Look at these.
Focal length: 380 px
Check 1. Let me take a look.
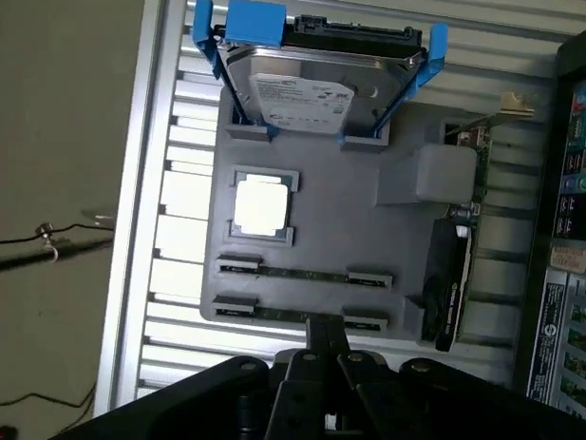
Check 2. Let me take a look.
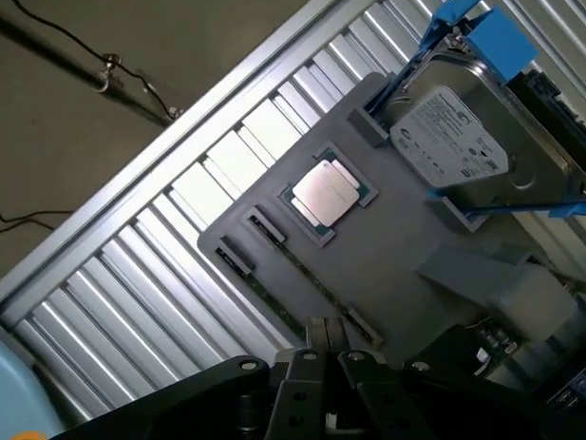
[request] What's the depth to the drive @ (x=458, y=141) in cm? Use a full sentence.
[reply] In this image, the depth of the drive @ (x=458, y=141) is roughly 21.4cm.
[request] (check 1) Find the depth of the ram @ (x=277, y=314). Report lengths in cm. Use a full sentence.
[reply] In camera coordinates, the ram @ (x=277, y=314) has a depth of 32.6cm.
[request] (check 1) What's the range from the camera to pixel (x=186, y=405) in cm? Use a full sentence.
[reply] Pixel (x=186, y=405) has a depth from the camera of 8.5cm.
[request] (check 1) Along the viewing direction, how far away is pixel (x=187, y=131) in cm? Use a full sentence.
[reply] From the lens, pixel (x=187, y=131) is about 33.2cm away.
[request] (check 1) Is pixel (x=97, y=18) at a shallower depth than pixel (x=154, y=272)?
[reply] nope
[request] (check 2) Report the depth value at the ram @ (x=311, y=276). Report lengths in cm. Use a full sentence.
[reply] Relative to the camera, the ram @ (x=311, y=276) sits at a depth of 30.6cm.
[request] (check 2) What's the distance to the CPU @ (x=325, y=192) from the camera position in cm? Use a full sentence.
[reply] The CPU @ (x=325, y=192) lies at roughly 29.2cm from the camera.
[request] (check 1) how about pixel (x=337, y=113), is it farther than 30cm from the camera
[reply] nope
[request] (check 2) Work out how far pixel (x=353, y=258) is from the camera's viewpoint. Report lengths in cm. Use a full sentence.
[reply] Pixel (x=353, y=258) sits 30.7cm from the camera.
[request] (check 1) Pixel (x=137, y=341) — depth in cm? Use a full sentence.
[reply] The distance between the lens and pixel (x=137, y=341) is 33.6cm.
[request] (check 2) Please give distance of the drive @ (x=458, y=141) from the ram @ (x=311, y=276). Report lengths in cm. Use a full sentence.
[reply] The distance of the drive @ (x=458, y=141) from the ram @ (x=311, y=276) is about 15.3cm.
